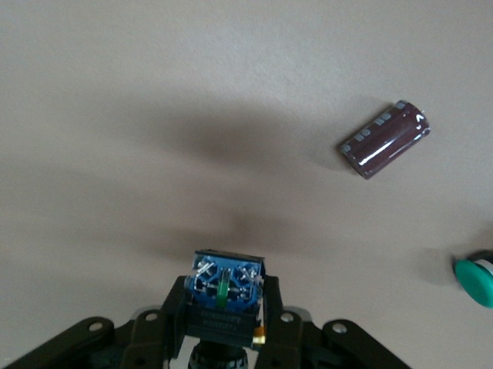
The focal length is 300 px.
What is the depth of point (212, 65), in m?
0.206
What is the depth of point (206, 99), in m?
0.212
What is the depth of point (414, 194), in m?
0.231
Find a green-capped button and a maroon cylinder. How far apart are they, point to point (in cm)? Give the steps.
Green-capped button: pixel (477, 281), depth ≈ 22.5 cm
Maroon cylinder: pixel (383, 140), depth ≈ 19.3 cm
Offset across the image ≈ 13.5 cm
Depth offset = 22.5 − 19.3 = 3.2 cm
Straight-line distance = √(offset across the image² + depth offset²) = √(13.5² + 3.2²) = 13.9 cm
